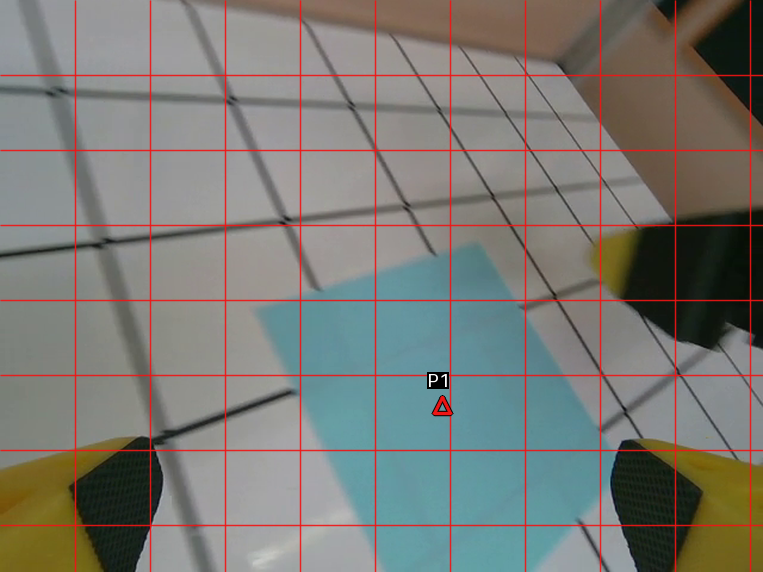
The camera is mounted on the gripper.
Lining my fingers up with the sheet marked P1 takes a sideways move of 34 millimetres right.
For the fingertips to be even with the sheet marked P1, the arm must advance 148 millimetres.
